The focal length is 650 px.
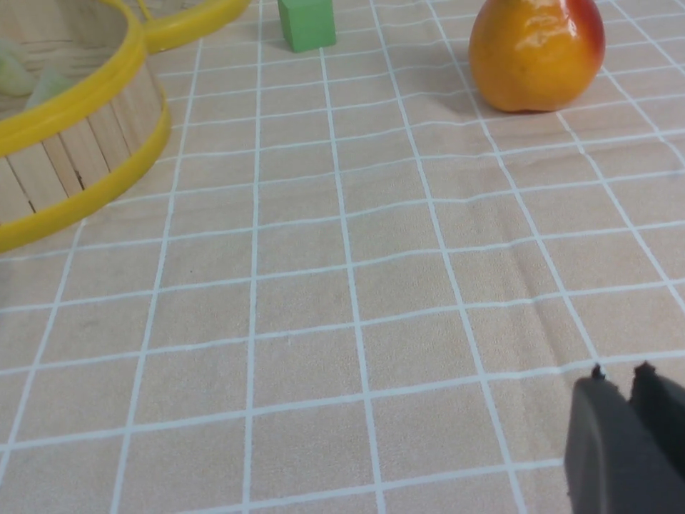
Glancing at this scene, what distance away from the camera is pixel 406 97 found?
0.438 metres

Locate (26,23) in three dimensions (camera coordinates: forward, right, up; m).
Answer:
(0.481, -0.228, 0.168)

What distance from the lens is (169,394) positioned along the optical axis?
10.89 inches

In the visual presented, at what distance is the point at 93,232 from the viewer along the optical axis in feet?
1.195

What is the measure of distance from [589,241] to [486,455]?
0.434 feet

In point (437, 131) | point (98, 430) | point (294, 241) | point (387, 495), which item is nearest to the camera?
point (387, 495)

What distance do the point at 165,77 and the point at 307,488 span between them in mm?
358

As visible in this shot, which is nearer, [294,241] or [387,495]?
[387,495]

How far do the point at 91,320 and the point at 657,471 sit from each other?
281 millimetres

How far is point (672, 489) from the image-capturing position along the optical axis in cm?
8.3

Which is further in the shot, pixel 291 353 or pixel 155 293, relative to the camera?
pixel 155 293

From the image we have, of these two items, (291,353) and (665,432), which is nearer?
(665,432)

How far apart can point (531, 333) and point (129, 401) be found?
0.174 meters

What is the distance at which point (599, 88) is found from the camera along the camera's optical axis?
1.384 ft

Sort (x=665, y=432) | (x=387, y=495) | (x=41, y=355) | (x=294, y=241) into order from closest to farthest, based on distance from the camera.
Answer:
1. (x=665, y=432)
2. (x=387, y=495)
3. (x=41, y=355)
4. (x=294, y=241)

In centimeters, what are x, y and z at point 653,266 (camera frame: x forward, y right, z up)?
(30.0, 14.5, -0.5)

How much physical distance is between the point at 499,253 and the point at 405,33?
0.860 ft

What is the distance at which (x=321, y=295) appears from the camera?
309mm

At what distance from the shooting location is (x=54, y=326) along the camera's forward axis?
314 mm

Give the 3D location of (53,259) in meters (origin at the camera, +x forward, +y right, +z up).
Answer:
(0.351, -0.153, -0.001)

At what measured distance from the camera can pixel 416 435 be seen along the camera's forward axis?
0.248m

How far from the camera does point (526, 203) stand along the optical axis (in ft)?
1.128

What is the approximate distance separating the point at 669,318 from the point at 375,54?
0.987 feet
